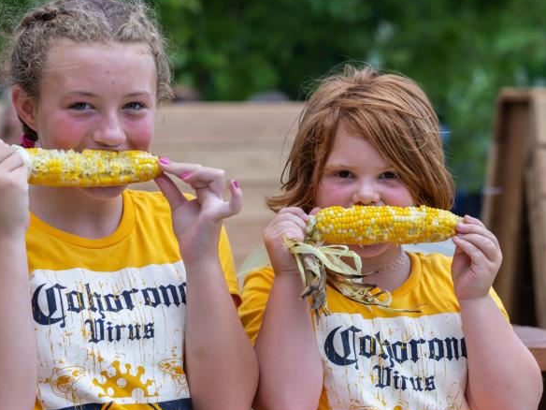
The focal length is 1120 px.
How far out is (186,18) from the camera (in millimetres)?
10426

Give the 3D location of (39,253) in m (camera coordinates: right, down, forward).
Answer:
(-0.50, 0.10, 2.40)

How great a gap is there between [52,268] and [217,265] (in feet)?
1.16

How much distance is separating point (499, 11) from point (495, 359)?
8853 mm

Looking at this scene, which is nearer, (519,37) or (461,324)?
(461,324)

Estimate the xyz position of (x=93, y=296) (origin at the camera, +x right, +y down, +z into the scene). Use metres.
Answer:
(-0.38, 0.20, 2.39)

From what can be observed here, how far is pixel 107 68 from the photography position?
7.85ft

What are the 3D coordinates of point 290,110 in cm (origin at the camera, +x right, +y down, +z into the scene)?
(11, -59, 705)

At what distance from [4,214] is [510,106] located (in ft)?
12.3

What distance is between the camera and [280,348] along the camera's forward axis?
95.2 inches

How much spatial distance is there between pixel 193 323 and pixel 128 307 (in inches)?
5.7

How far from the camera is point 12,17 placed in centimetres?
271

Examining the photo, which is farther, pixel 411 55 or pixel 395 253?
pixel 411 55

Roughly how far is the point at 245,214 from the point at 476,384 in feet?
13.1

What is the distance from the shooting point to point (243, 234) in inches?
253

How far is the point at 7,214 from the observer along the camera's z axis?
7.15 feet

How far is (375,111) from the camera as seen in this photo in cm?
260

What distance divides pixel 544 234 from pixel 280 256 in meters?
3.11

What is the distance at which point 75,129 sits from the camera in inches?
94.4

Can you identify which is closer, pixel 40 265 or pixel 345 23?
pixel 40 265

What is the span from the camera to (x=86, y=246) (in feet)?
8.05
